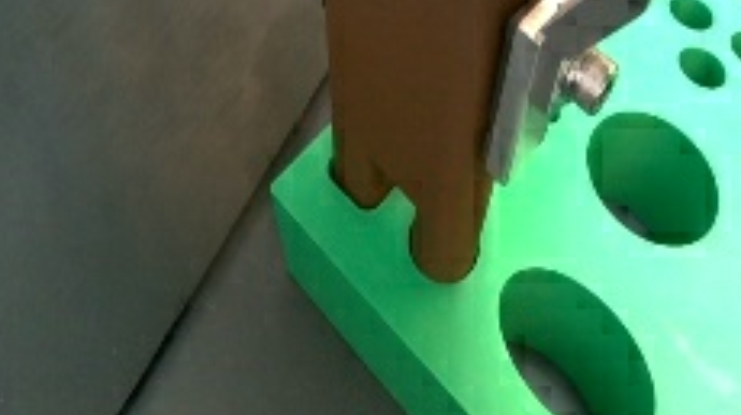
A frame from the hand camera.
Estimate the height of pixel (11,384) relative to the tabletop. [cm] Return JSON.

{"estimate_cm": 3.4}

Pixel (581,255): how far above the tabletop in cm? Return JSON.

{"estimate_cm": 5.0}

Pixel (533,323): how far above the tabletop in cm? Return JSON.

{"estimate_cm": 2.1}

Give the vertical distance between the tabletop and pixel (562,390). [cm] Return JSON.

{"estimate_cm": 0.0}

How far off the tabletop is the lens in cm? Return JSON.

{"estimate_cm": 21.3}

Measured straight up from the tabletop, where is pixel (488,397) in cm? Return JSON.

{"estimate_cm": 5.1}

